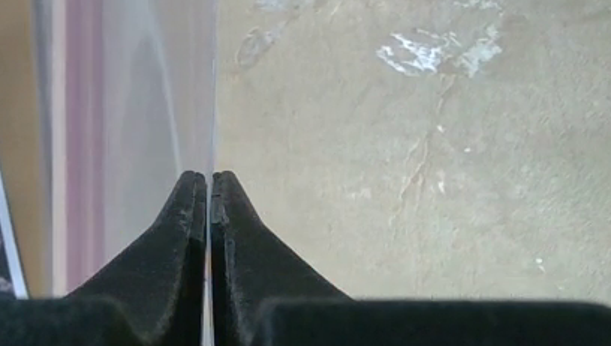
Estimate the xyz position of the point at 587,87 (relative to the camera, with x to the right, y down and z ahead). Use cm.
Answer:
(8.3, -2.6, 20.5)

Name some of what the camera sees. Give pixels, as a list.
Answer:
- clear pane (144, 18)

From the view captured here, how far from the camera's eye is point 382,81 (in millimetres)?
247

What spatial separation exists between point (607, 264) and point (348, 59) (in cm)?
11.2

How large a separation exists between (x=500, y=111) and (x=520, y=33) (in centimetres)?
2.6

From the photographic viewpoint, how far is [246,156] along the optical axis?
29.1 centimetres

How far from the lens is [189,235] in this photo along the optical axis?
10.3cm

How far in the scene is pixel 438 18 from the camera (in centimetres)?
23.1

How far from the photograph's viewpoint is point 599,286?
0.208 metres

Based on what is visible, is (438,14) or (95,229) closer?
(438,14)

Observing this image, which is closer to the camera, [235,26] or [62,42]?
[235,26]

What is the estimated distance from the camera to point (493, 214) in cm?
22.5

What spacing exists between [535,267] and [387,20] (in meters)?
0.099

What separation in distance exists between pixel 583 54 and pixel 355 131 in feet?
0.276

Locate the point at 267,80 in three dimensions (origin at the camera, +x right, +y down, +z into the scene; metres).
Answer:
(-0.017, -0.041, 0.282)

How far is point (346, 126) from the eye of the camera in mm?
258

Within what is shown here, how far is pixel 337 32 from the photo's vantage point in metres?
0.257
